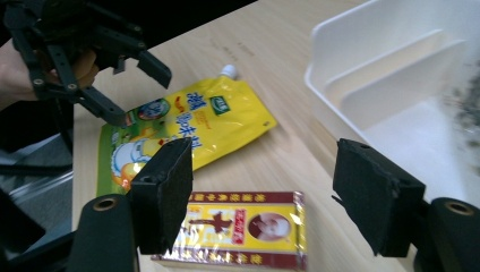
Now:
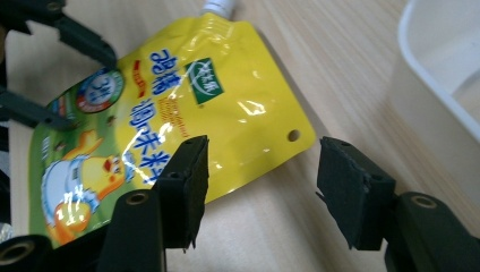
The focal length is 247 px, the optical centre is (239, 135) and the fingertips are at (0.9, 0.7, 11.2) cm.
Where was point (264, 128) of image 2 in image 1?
[251, 123]
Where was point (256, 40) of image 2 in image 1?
[248, 89]
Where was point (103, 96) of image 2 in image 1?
[156, 113]
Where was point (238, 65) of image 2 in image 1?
[238, 99]
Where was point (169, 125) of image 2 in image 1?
[199, 123]
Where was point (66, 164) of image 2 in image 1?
[131, 144]
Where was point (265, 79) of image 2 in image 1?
[252, 105]
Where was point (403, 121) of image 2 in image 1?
[319, 123]
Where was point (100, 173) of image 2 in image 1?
[156, 146]
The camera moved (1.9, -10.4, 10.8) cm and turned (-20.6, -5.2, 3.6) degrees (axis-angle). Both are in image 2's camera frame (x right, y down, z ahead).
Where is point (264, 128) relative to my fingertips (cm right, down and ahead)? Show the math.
In image 1: (251, 123)
Lens distortion: small
Without the rotation = (251, 123) rotated by (20.6, 5.2, -3.6) degrees = (272, 26)
Parallax in y = 26 - 128 = -102 px
Pixels from centre = 26 - 135 = -109 px
Depth = (focal length · move down - pixels from centre · move ahead) / parallax = (247 · (-10.4) - (-109) · 10.8) / (-102) = (-2568.8 - (-1177.2)) / (-102) = -1391.6 / (-102) = 13.6 cm
Right of the camera = (x - centre x) · depth / focal length = (264 - 239) · 13.6 / 247 = 1.4 cm
Down from the camera = (y - centre y) · depth / focal length = (128 - 135) · 13.6 / 247 = -0.4 cm
From the fingertips = (right, down, depth) - fingertips = (1.4, -0.4, 13.6) - (0.9, 0.7, 11.2) = (0.5, -1.1, 2.4) cm
Between the fingers? no
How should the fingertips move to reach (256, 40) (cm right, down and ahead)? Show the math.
In image 1: (248, 89)
Lens distortion: small
Without the rotation = (248, 89) rotated by (20.6, 5.2, -3.6) degrees = (267, -16)
Parallax in y = -16 - 40 = -56 px
Pixels from centre = -16 - 135 = -151 px
Depth = (focal length · move down - pixels from centre · move ahead) / parallax = (247 · (-10.4) - (-151) · 10.8) / (-56) = (-2568.8 - (-1630.8)) / (-56) = -938 / (-56) = 16.8 cm
Right of the camera = (x - centre x) · depth / focal length = (256 - 239) · 16.8 / 247 = 1.2 cm
Down from the camera = (y - centre y) · depth / focal length = (40 - 135) · 16.8 / 247 = -6.5 cm
From the fingertips = (right, down, depth) - fingertips = (1.2, -6.5, 16.8) - (0.9, 0.7, 11.2) = (0.3, -7.2, 5.6) cm
Between the fingers? no
